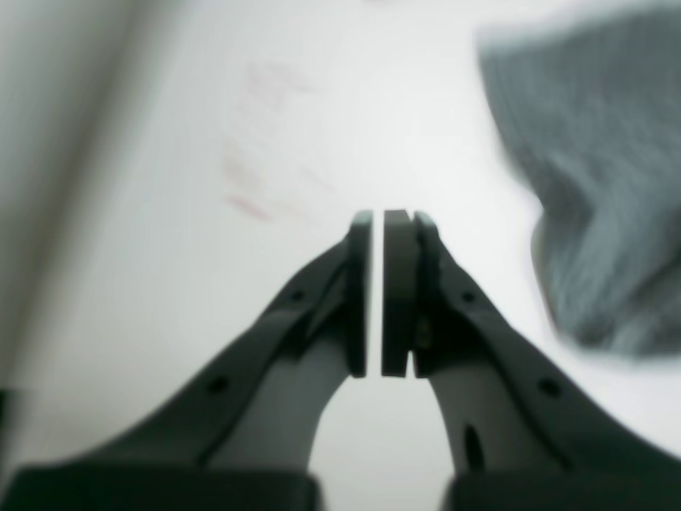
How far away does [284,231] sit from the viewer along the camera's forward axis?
0.350 metres

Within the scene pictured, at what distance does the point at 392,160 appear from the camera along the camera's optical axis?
0.343 meters

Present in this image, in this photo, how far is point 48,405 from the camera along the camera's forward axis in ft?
1.185

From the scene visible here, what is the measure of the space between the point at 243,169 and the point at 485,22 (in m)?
0.267

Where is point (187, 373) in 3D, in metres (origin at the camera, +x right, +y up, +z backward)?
(-0.126, -0.098, -0.340)

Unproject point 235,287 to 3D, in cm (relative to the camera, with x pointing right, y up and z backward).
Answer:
(-8.8, -2.7, -34.8)

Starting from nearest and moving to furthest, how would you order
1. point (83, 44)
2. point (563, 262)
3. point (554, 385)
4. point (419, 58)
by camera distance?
point (554, 385)
point (563, 262)
point (419, 58)
point (83, 44)

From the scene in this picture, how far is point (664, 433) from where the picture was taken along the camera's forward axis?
24.7 cm

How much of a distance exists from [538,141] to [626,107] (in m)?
0.083

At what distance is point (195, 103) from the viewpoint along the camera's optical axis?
1.327ft

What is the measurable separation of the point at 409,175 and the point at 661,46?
0.808 ft

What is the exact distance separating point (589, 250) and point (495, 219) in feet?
0.251

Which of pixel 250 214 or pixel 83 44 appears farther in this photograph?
pixel 83 44

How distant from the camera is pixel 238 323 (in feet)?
1.116

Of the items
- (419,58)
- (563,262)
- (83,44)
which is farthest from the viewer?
(83,44)

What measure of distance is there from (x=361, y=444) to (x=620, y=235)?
0.260 m

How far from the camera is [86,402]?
354mm

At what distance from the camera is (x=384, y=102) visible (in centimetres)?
35.8

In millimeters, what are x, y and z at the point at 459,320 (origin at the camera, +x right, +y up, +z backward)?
(25, -14, -79)

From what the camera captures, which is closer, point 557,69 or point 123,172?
point 557,69

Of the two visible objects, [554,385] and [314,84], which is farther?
[314,84]

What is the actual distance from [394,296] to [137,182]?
1.231ft

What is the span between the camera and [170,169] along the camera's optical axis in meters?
0.392
